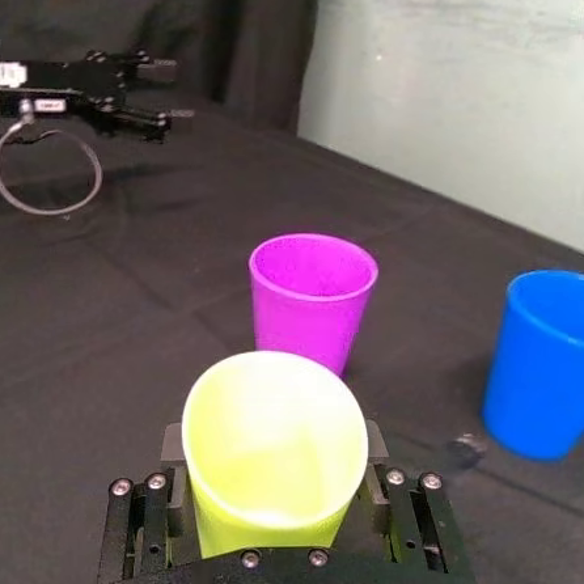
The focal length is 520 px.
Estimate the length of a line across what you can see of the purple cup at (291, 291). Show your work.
Actual size ≈ 5.6 cm
Edge pixels: (251, 278), (361, 314)
Size in pixels = √((361 - 251)² + (314 - 278)²) = 116 px
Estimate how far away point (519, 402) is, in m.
0.25
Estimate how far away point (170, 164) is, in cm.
59.9
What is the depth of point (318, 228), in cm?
47.6
